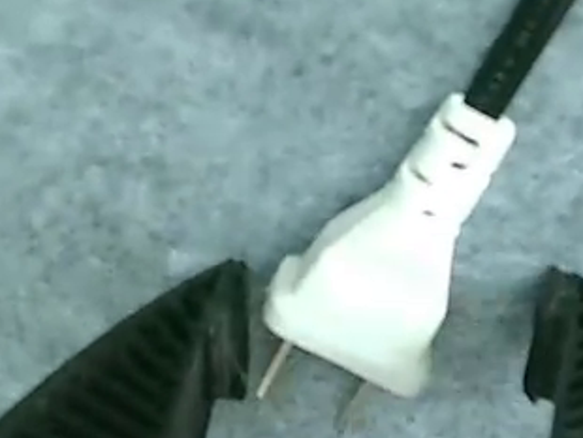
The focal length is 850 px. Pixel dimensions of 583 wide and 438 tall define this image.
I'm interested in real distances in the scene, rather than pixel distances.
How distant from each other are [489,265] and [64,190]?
0.195 ft

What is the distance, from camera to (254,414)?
140 millimetres

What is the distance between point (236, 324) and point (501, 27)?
52mm

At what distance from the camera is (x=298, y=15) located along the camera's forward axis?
99mm

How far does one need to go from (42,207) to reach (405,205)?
51 millimetres

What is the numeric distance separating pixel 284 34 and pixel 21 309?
63 millimetres

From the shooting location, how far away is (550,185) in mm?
108

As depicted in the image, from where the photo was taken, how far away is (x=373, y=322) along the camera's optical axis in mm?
116

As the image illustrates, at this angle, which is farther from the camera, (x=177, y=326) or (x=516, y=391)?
(x=516, y=391)

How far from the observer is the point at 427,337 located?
0.117 meters

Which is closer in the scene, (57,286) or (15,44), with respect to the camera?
(15,44)

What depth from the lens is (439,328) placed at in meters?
0.125

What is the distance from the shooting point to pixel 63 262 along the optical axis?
12.6 cm

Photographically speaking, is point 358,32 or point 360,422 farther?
point 360,422

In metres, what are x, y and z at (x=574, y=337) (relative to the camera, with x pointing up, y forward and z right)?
(-0.014, 0.105, 0.034)

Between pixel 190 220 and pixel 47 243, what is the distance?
22 millimetres

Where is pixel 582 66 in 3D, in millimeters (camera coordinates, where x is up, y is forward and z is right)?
(18, 98, 34)

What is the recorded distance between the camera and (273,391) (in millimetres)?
137

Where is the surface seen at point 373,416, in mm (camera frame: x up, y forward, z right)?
(-31, 138, 13)

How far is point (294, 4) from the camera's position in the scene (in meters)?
0.099

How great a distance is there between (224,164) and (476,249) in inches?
1.42
